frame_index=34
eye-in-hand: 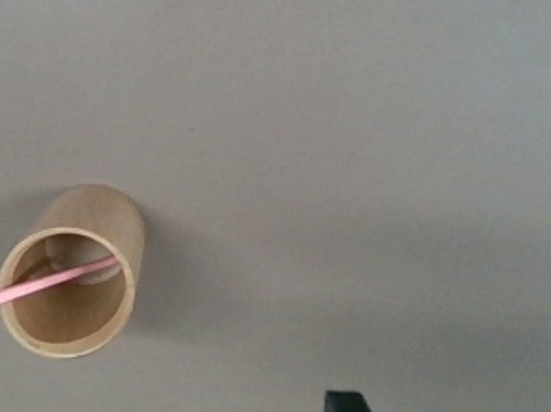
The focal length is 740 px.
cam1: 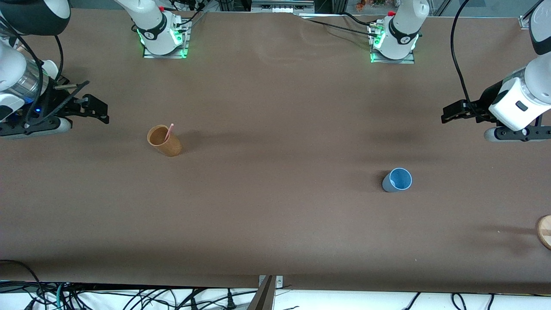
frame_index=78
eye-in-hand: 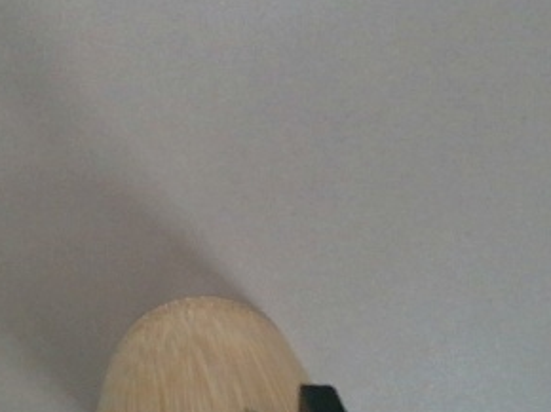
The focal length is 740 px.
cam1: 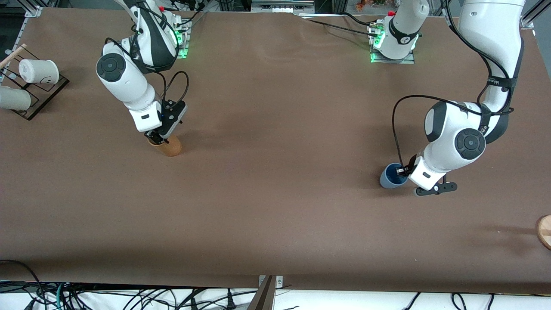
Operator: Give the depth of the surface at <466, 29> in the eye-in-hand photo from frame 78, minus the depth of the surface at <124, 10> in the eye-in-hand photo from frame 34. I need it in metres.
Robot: -0.213 meters
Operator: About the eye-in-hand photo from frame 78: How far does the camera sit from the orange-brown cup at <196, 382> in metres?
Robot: 0.210 meters
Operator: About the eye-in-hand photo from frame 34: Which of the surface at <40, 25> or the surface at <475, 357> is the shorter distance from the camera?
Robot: The surface at <40, 25>
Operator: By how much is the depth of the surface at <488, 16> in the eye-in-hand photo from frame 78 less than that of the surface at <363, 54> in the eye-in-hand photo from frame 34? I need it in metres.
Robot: 0.241 meters
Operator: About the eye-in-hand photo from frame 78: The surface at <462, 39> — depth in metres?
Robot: 0.291 meters
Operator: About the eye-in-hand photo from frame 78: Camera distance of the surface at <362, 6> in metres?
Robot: 0.282 meters
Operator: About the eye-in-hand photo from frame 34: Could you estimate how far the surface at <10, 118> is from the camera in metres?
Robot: 0.512 meters
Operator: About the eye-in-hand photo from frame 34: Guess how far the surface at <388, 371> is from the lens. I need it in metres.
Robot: 0.596 meters
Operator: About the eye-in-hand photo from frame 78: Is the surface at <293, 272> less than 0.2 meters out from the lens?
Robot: No
